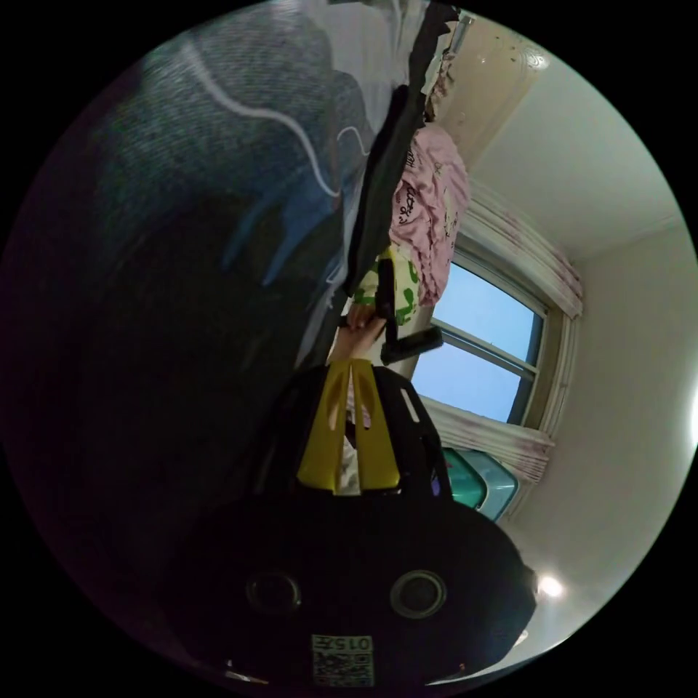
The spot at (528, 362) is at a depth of 180 centimeters.
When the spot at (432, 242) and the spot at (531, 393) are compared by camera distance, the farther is the spot at (531, 393).
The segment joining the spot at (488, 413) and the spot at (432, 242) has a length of 177 centimeters.
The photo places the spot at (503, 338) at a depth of 181 centimeters.
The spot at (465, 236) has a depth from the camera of 148 centimeters.
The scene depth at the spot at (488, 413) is 174 centimeters.
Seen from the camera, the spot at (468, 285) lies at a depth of 182 centimeters.
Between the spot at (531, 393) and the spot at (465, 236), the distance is 180 centimeters.
